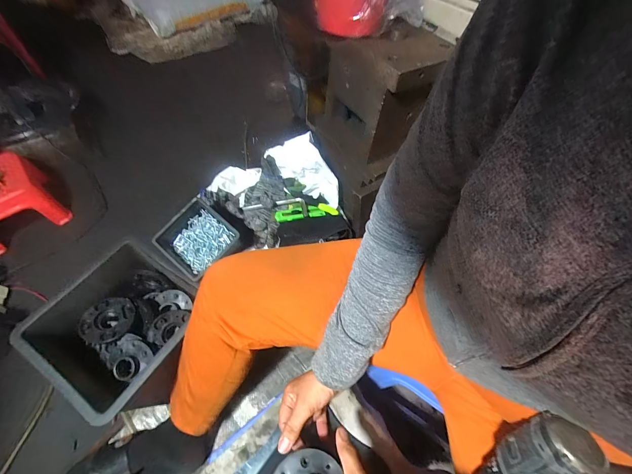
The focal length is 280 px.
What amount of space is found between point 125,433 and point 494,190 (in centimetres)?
82.6

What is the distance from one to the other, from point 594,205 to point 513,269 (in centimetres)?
5.4

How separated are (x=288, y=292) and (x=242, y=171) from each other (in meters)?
0.430

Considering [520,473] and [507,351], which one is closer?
[507,351]

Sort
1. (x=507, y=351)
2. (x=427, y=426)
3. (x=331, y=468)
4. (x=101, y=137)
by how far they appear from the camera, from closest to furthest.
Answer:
(x=507, y=351)
(x=331, y=468)
(x=427, y=426)
(x=101, y=137)

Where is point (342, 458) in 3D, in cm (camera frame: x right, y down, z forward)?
(3.1, 25.7, 33.0)

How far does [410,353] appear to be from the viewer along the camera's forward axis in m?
0.431

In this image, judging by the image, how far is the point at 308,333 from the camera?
0.430 metres

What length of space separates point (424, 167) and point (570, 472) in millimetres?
290

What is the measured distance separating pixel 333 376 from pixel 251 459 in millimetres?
179

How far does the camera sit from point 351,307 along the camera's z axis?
38.0 centimetres

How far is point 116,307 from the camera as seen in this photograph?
23.65 inches

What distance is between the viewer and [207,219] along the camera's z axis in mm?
615

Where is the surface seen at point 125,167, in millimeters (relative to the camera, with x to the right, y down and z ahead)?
(-927, -337, 1386)

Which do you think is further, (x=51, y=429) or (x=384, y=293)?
(x=51, y=429)

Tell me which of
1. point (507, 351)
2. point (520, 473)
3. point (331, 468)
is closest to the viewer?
point (507, 351)

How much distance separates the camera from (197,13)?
1773mm

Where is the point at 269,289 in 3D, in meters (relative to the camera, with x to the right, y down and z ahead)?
(-0.068, 0.077, 0.416)

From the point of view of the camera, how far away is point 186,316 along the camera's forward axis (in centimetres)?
61.9

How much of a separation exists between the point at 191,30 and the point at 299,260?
2.174m

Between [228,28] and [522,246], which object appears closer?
[522,246]

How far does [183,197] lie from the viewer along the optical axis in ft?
5.313

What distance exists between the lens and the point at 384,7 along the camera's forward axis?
1.617 feet
